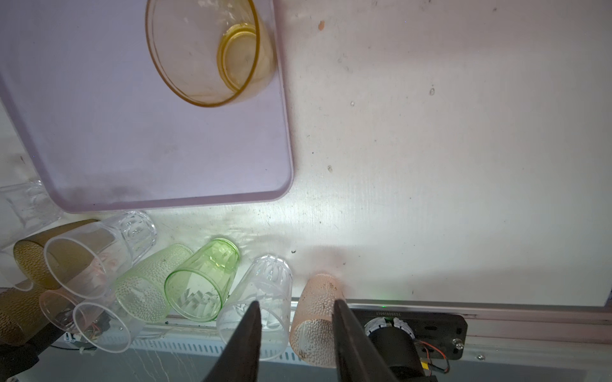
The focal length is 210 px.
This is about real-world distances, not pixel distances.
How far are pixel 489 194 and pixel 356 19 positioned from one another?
0.732 feet

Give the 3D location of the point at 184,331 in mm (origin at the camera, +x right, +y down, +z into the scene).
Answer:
(-198, 240, 390)

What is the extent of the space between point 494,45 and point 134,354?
0.716 metres

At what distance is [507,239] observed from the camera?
0.814 ft

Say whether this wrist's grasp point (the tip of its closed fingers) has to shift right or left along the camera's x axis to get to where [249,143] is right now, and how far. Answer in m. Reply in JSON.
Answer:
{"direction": "left", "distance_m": 0.052}

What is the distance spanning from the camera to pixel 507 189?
231 mm

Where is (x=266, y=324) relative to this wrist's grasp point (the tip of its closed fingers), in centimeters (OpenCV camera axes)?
(-2.8, 8.9, 14.4)

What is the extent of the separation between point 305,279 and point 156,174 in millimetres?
249

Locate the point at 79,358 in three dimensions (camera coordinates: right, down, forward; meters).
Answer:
(-0.482, 0.357, 0.482)

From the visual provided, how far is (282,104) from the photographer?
0.237 metres

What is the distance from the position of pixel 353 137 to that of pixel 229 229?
20.3 cm

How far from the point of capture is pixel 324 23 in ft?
0.687

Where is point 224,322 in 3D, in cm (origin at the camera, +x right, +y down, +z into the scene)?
(-7.8, 13.9, 24.2)

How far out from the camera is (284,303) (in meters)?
0.249

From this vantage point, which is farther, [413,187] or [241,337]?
[413,187]

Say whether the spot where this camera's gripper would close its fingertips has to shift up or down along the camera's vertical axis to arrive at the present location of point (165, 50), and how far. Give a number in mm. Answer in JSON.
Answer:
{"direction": "up", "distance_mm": 150}

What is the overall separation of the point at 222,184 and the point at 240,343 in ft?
0.758

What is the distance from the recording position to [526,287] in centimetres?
26.3

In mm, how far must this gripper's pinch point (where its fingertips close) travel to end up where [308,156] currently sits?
183

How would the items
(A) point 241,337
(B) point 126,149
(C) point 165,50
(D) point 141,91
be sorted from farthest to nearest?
(B) point 126,149
(D) point 141,91
(C) point 165,50
(A) point 241,337

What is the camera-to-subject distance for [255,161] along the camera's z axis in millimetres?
264

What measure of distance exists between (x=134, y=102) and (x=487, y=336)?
54.2 cm

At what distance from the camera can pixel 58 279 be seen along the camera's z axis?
270mm

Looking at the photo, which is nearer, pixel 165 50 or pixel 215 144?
pixel 165 50

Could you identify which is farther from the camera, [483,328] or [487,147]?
[483,328]

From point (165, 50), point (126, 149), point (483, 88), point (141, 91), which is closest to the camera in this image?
point (165, 50)

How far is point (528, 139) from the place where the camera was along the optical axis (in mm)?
214
